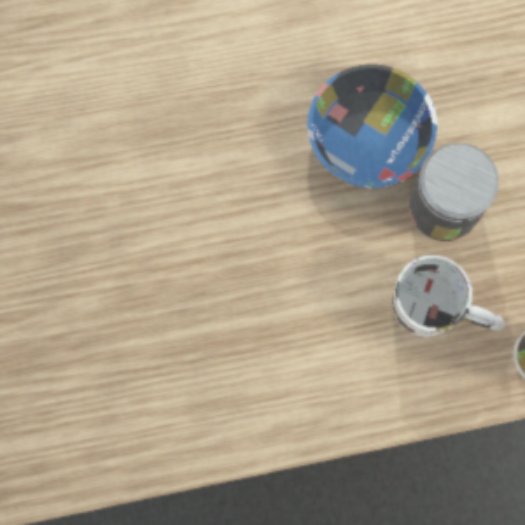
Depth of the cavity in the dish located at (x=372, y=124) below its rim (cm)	3.5 centimetres
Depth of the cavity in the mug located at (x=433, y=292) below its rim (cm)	6.6 centimetres
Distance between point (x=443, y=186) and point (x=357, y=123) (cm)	16.3 centimetres
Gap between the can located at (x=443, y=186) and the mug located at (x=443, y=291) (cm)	3.0 centimetres
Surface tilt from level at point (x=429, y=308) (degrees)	0°
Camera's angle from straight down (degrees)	11°
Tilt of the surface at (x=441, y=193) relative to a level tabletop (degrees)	1°
